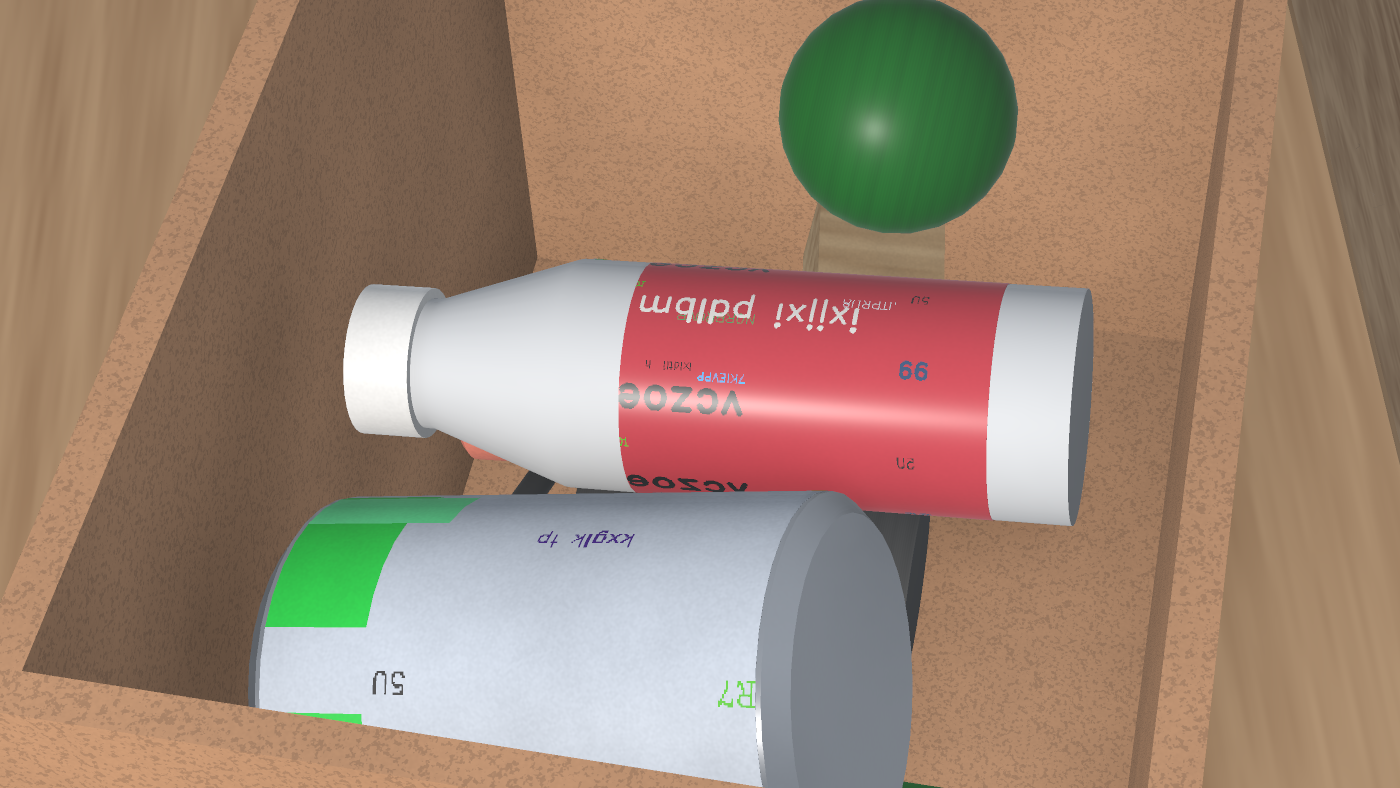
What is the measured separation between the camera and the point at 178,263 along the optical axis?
0.52 metres

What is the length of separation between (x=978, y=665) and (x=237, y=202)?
25.8 cm

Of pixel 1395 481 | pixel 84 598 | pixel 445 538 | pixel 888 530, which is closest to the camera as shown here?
pixel 84 598

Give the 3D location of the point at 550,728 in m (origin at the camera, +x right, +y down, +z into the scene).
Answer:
(-0.027, 0.060, 0.505)

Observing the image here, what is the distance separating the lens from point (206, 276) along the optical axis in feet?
1.73

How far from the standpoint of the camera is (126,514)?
50.3 cm

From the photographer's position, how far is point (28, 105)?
85.5 cm

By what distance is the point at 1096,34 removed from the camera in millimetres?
694

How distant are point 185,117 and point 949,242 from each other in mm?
242

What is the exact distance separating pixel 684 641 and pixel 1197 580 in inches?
3.59

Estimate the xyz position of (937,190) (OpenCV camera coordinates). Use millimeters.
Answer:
(55, -47, 654)

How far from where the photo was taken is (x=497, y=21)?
0.72 metres

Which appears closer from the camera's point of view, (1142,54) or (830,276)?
(830,276)

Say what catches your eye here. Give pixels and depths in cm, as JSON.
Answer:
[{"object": "bottle", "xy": [746, 383], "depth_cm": 52.7}]

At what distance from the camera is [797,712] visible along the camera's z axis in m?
0.49

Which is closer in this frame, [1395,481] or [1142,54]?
[1142,54]

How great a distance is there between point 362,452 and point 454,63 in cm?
10.2

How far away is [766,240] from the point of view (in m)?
0.78
